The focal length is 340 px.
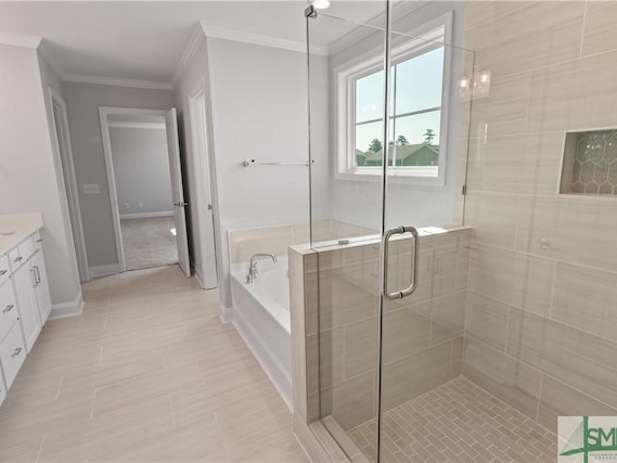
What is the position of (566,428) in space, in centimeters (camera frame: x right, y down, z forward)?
(126, 97, 161)

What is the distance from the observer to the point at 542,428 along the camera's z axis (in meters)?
1.68

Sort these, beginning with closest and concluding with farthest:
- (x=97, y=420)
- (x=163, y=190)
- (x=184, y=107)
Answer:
(x=97, y=420), (x=184, y=107), (x=163, y=190)

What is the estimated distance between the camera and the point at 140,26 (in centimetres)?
255

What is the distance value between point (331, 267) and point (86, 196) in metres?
3.86

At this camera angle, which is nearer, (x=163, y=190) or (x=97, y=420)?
(x=97, y=420)

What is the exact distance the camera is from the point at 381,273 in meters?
1.57

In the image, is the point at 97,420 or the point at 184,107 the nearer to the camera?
the point at 97,420

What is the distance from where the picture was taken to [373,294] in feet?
5.28

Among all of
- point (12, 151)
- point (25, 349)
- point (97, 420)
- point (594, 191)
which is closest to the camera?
point (594, 191)

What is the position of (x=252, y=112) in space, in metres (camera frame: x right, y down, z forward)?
(-0.46, -0.98, 2.81)

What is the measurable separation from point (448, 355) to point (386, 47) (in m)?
1.80

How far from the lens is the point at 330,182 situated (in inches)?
93.9

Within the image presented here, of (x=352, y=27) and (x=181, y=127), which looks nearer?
(x=352, y=27)

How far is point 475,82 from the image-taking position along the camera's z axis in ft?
6.08

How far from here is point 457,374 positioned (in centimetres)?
209

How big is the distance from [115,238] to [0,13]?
2571mm

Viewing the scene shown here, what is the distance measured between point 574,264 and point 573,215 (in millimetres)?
228

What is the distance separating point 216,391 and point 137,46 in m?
2.84

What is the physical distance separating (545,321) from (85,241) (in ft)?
15.4

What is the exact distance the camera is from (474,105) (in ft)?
6.15

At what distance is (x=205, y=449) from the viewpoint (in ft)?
5.53

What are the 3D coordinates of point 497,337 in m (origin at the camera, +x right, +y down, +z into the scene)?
(1.09, 0.61, 1.91)
